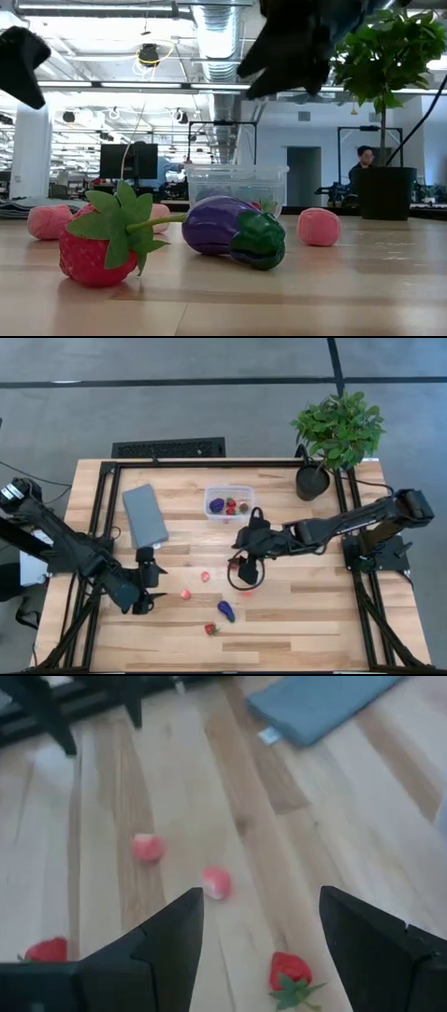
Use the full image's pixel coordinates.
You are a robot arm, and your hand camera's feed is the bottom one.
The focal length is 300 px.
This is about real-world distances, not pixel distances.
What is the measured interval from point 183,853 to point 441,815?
241 mm

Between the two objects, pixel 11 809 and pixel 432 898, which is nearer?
pixel 432 898

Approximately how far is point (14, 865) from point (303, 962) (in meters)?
0.344

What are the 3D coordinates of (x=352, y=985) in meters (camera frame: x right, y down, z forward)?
(0.035, 0.039, 0.082)

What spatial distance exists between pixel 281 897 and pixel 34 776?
0.394 metres

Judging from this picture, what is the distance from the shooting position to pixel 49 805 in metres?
0.405

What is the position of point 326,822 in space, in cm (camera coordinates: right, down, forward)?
(10.5, -2.2, 30.5)

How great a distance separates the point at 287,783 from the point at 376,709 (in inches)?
6.12

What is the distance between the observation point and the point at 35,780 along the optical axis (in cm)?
43.9

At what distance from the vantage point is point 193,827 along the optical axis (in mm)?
337

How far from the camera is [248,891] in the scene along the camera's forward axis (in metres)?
0.287

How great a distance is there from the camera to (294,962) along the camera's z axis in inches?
8.76

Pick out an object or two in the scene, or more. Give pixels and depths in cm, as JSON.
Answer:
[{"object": "strawberry", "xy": [289, 973], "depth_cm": 21.7}]

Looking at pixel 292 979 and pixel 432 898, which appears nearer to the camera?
pixel 292 979

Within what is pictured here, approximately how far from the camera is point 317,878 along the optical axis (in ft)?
0.914

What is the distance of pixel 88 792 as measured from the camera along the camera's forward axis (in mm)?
402

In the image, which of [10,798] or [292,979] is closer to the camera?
[292,979]

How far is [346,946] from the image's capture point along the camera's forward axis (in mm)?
85
